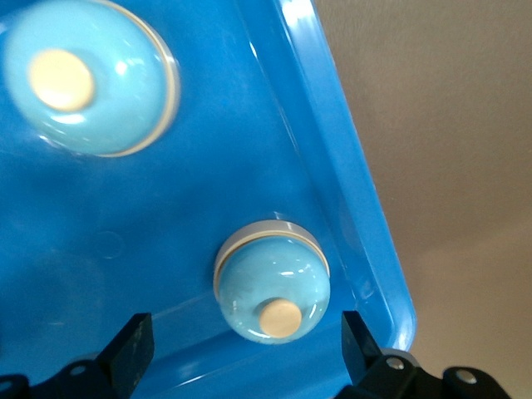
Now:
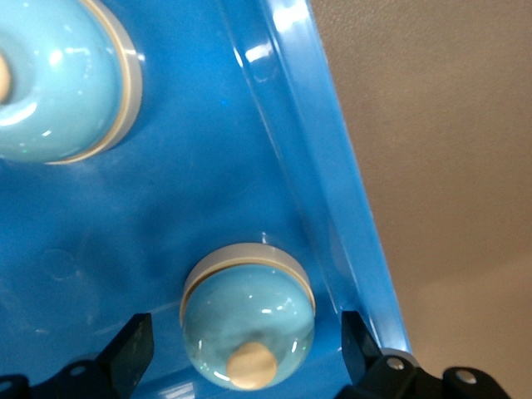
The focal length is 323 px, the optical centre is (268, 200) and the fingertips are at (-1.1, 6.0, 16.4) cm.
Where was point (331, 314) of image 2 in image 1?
[343, 281]
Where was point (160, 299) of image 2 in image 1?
[194, 273]
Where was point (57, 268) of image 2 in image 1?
[108, 248]
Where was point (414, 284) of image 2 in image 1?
[415, 252]
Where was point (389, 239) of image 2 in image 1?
[391, 213]
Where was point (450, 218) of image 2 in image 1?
[442, 192]
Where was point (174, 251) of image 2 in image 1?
[207, 230]
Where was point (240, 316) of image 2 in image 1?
[268, 277]
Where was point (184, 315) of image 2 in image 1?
[218, 282]
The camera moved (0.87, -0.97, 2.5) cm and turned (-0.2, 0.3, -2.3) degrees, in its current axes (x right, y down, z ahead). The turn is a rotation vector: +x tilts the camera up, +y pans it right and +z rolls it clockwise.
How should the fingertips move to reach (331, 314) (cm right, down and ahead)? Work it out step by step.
Same point in image 1: (343, 281)
Lens distortion: small
Corrected for the turn = (343, 281) rotated by (0.2, -0.3, 2.3) degrees = (338, 283)
Disparity in y = 283 - 314 = -31 px
Pixels from centre = 283 - 200 = 83 px
Depth = (focal length · move down - pixels from centre · move ahead) / disparity = (323 · (-0.97) - 83 · 2.5) / (-31) = (-313.31 - 207.5) / (-31) = -520.81 / (-31) = 16.8 cm
Right of the camera = (x - centre x) · depth / focal length = (331 - 268) · 16.8 / 323 = 3.3 cm
Down from the camera = (y - centre y) · depth / focal length = (314 - 200) · 16.8 / 323 = 5.9 cm
Offset = (right, down, depth) - fingertips = (3.3, 5.9, 16.8) - (-1.1, 6.0, 16.4) = (4.4, -0.1, 0.4) cm
Between the fingers? maybe
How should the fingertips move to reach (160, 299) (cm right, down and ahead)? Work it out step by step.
Same point in image 1: (194, 273)
Lens distortion: small
Corrected for the turn = (194, 273) rotated by (0.2, -0.3, 2.3) degrees = (189, 269)
Disparity in y = 269 - 299 = -30 px
Pixels from centre = 269 - 200 = 69 px
Depth = (focal length · move down - pixels from centre · move ahead) / disparity = (323 · (-0.97) - 69 · 2.5) / (-30) = (-313.31 - 172.5) / (-30) = -485.81 / (-30) = 16.2 cm
Right of the camera = (x - centre x) · depth / focal length = (160 - 268) · 16.2 / 323 = -5.4 cm
Down from the camera = (y - centre y) · depth / focal length = (299 - 200) · 16.2 / 323 = 5.0 cm
Offset = (right, down, depth) - fingertips = (-5.4, 5.0, 16.2) - (-1.1, 6.0, 16.4) = (-4.3, -1.0, -0.2) cm
Between the fingers? maybe
